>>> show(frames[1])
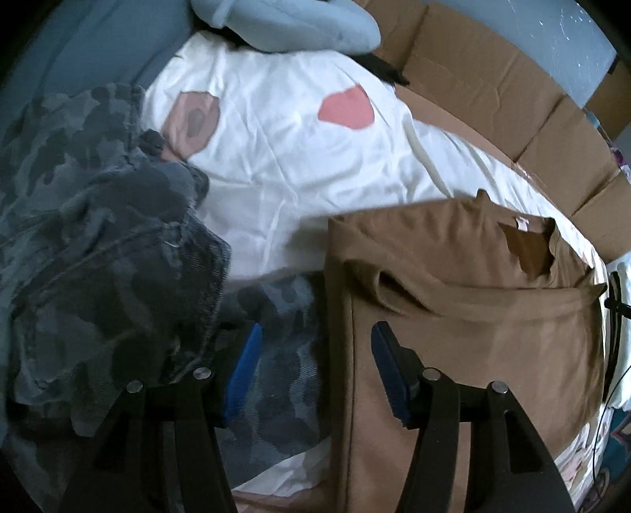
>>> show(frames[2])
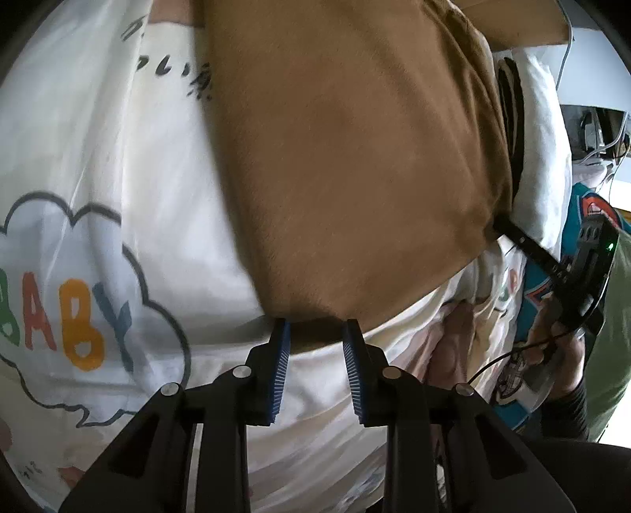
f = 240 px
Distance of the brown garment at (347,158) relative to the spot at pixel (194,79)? That's roughly 90 mm.
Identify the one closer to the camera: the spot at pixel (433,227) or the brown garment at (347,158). That would be the brown garment at (347,158).
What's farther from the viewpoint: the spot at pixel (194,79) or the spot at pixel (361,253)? That's the spot at pixel (361,253).
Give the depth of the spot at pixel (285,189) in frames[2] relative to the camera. That's 109 mm.
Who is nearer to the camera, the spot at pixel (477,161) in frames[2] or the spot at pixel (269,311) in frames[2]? I'd say the spot at pixel (269,311) in frames[2].
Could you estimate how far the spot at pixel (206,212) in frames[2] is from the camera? 96 mm or so.
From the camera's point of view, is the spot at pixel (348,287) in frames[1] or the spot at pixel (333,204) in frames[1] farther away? The spot at pixel (333,204) in frames[1] lies farther out.
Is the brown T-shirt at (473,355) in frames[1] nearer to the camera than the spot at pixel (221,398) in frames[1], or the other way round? That's the spot at pixel (221,398) in frames[1].
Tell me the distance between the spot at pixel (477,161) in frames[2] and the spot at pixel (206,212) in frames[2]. Around 242 mm, point to point.
